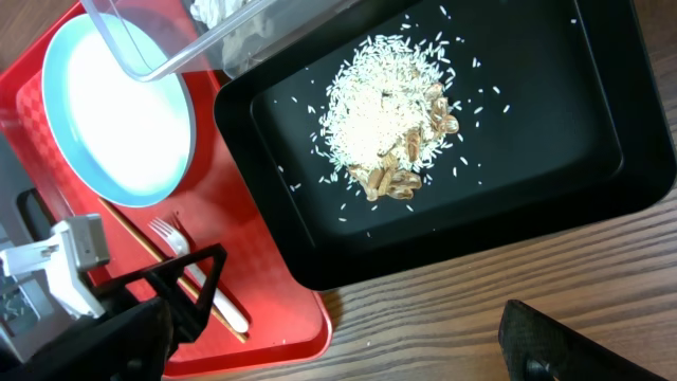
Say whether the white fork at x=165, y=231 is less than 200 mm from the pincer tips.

no

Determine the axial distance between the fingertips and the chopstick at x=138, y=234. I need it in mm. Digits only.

263

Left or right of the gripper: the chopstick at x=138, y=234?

left

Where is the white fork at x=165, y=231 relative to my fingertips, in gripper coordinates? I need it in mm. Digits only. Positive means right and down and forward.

(-188, 126, 249)

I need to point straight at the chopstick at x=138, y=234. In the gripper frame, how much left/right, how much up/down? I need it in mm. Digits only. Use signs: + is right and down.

(-230, 139)

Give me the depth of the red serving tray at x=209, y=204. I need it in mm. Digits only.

353

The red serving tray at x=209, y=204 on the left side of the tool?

yes

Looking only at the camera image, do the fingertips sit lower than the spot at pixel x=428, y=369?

no

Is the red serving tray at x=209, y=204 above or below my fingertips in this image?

above

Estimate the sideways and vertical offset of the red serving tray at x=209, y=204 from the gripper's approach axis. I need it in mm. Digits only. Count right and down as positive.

(-131, 89)

